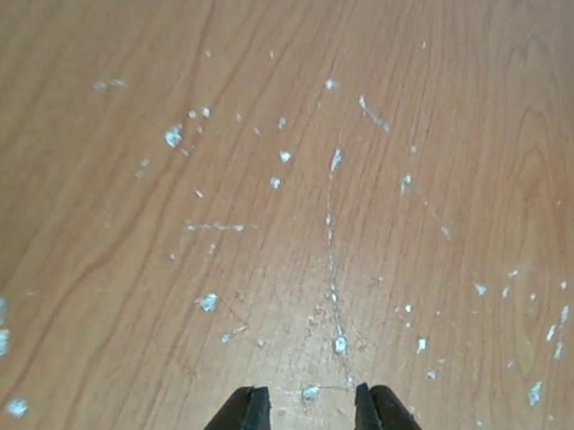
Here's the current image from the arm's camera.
What's the distance to the point at (x=545, y=401) from the camera position? (in inches) A rough figure will do. Spell it out. ten inches
Estimate depth: the point at (x=6, y=398). (in inches) A rough figure will do. Spell it out. six inches
quick q: the point at (x=186, y=39) under 20 inches from the cam? Answer yes or no. yes
Compute the depth of the point at (x=20, y=354) in camera coordinates. (in inches) A rough figure will do. Spell it out. six inches
What is the depth value of the point at (x=244, y=420)? (in inches) A rough figure will do. Spell it out. three inches
Please compute the straight-line distance between the point at (x=26, y=387) and the point at (x=176, y=318). (in inches) A rough figure will do. Spell it out. two inches
